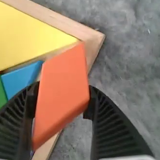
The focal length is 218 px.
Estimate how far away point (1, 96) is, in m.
0.169
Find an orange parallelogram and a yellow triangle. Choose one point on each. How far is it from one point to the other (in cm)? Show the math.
Orange parallelogram: at (59, 86), depth ≈ 11.7 cm
Yellow triangle: at (17, 35), depth ≈ 16.7 cm
Offset across the image ≈ 4.8 cm
Depth offset = 16.7 − 11.7 = 5.0 cm
Total distance = √(offset across the image² + depth offset²) = √(4.8² + 5.0²) = 6.9 cm
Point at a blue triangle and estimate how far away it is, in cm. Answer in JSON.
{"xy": [20, 79], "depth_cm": 16.5}
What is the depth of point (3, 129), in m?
0.091
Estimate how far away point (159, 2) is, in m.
0.147
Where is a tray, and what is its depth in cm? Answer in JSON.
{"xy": [95, 44], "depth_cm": 15.0}
